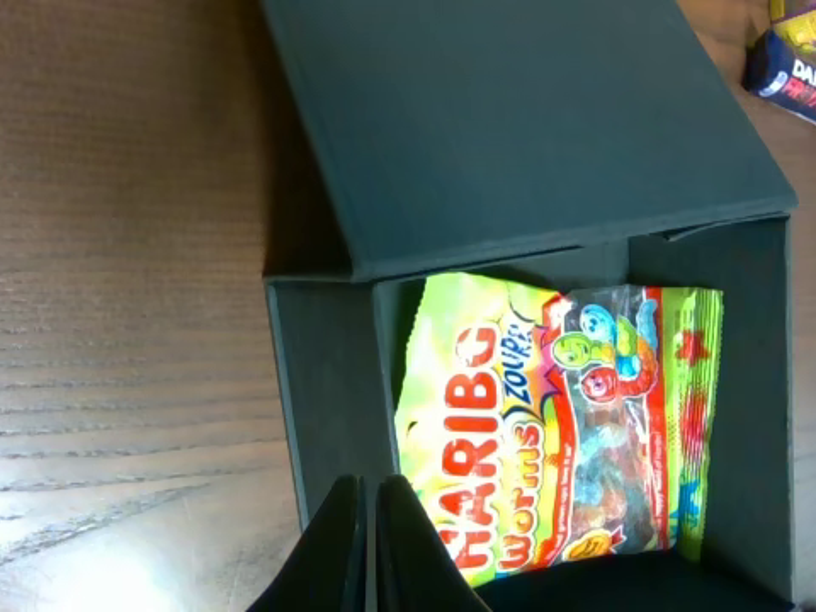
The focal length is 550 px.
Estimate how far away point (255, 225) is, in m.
0.203
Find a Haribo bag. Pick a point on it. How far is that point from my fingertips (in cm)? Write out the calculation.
Where the fingertips would meet: at (361, 502), depth: about 9.5 cm
Haribo bag: at (555, 413), depth: about 24.6 cm
Forward = object depth - fingertip depth = 24.6 - 9.5 = 15.1 cm
Right of the fingertips: about 8.5 cm
Down from the fingertips: about 1.4 cm
Total distance = sqrt(forward^2 + right^2 + down^2) = sqrt(15.1^2 + 8.5^2 + 1.4^2) = 17.4 cm
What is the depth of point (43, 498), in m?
0.177
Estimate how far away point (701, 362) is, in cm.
26.1
